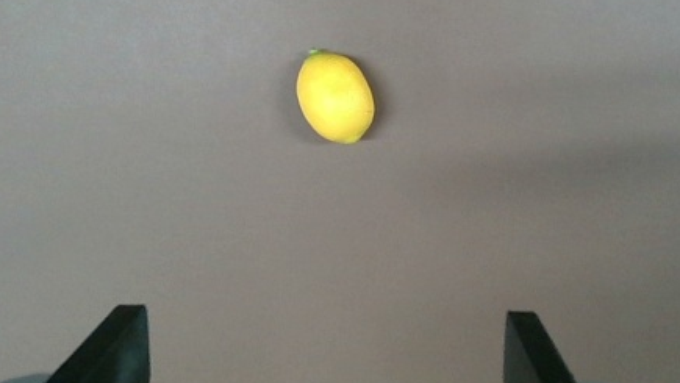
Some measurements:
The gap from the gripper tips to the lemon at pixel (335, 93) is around 0.372m.
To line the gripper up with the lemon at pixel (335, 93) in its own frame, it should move 0.017m to the left and 0.046m up.
